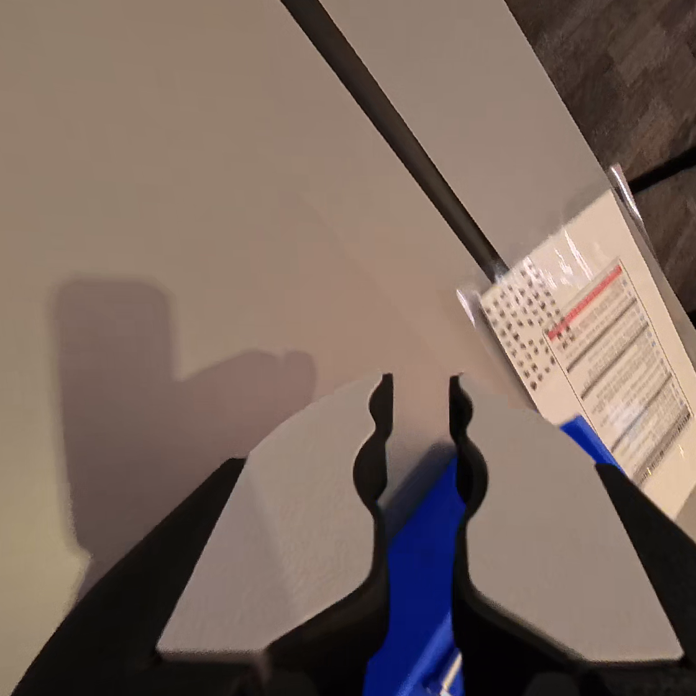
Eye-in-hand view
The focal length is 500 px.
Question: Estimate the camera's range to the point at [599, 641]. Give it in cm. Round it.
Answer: 5 cm

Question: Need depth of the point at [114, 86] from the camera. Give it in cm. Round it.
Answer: 29 cm

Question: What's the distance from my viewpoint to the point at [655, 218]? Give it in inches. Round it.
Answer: 65 in

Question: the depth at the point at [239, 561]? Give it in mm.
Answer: 73 mm

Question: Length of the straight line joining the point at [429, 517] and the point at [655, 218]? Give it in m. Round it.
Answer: 1.80 m

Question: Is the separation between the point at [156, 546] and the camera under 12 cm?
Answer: yes

